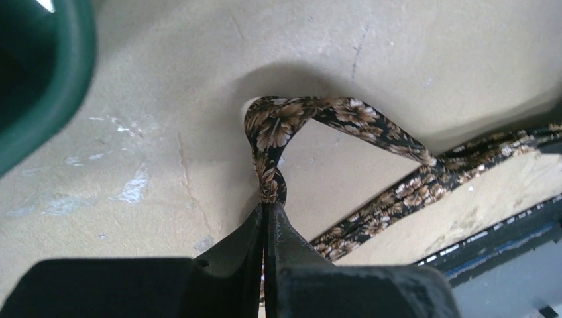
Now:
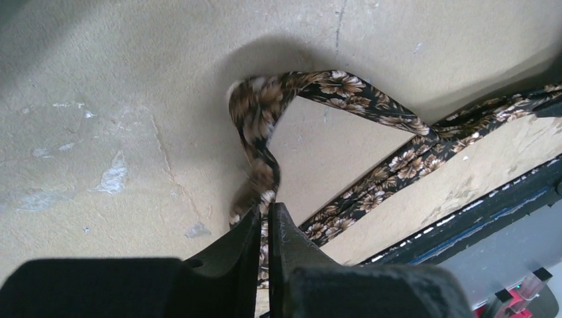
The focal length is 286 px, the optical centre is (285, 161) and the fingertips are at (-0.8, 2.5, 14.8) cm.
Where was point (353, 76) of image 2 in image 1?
[368, 106]
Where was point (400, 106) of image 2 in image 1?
[410, 138]
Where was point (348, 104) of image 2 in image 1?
[361, 132]
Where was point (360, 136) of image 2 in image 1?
[370, 163]
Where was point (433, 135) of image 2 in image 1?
[439, 166]
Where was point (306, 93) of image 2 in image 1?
[322, 118]
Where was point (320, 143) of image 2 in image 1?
[331, 167]
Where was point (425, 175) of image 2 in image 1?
[431, 204]
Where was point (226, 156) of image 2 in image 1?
[241, 174]
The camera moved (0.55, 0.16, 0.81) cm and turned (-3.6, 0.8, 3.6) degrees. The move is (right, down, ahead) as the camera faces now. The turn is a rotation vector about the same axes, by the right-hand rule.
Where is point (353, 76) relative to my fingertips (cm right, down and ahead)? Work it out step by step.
Match in image 1: (368, 106)
Lens distortion: small
Without the rotation = (368, 106) rotated by (3.6, -0.8, -3.6) degrees = (361, 82)
Disparity in x = 361 - 353 = 8 px, too small to triangulate
Estimated depth ≈ 15.1 cm
Right of the camera = (x - centre x) * depth / focal length = (353 - 285) * 15.1 / 286 = 3.6 cm
Down from the camera = (y - centre y) * depth / focal length = (76 - 161) * 15.1 / 286 = -4.5 cm
Offset = (right, down, depth) - fingertips = (3.6, -4.5, 15.1) - (-0.8, 2.5, 14.8) = (4.4, -7.0, 0.3) cm
Between the fingers? no
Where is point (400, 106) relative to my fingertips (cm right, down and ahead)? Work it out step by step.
Match in image 1: (410, 138)
Lens distortion: small
Without the rotation = (410, 138) rotated by (3.6, -0.8, -3.6) degrees = (404, 112)
Disparity in y = 112 - 106 = 6 px, too small to triangulate
Estimated depth ≈ 18.0 cm
Right of the camera = (x - centre x) * depth / focal length = (400 - 285) * 18.0 / 286 = 7.2 cm
Down from the camera = (y - centre y) * depth / focal length = (106 - 161) * 18.0 / 286 = -3.5 cm
Offset = (right, down, depth) - fingertips = (7.2, -3.5, 18.0) - (-0.8, 2.5, 14.8) = (8.0, -6.0, 3.2) cm
Between the fingers? no
